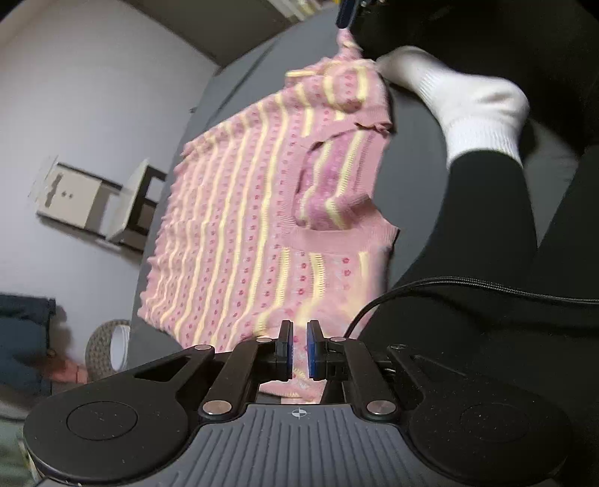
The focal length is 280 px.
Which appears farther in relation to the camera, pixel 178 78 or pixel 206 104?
pixel 178 78

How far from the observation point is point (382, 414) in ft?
0.192

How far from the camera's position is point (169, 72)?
201.0 centimetres

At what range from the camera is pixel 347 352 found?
0.096m

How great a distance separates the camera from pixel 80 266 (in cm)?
128.6

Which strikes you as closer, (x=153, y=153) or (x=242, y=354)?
(x=242, y=354)

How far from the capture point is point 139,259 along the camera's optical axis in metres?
1.617

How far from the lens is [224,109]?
0.644m

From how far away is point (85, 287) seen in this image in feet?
4.282

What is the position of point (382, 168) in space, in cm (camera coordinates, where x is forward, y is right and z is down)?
(31.4, 9.7, -10.6)

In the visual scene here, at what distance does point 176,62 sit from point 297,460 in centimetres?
305.1

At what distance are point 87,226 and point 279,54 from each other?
143.7 cm

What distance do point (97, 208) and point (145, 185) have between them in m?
0.471

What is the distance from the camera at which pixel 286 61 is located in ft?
1.794

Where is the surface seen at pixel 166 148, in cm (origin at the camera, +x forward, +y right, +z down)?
(199.2, -108.4, -89.1)

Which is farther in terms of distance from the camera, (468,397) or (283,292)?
(283,292)

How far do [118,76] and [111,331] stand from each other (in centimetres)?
196.7

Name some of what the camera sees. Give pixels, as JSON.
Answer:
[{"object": "sock", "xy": [467, 109]}, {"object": "pink sweater", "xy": [239, 209]}]
